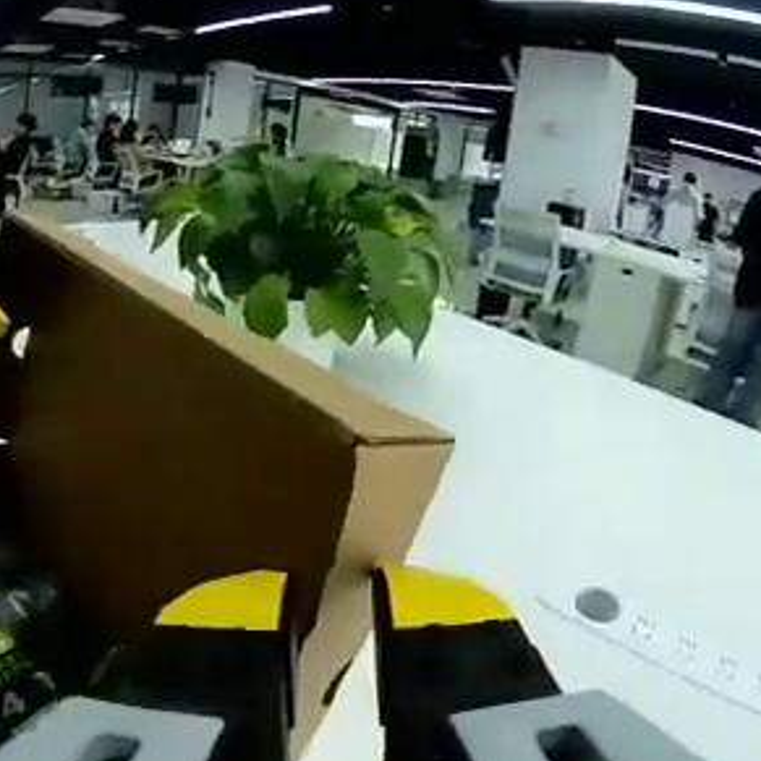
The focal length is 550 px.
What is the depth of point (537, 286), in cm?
310.6
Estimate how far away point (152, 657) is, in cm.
7.1
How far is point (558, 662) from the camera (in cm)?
31.1
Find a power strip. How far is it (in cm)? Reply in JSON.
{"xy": [670, 644], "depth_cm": 31.7}
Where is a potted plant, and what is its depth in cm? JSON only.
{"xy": [320, 247], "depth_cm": 58.5}
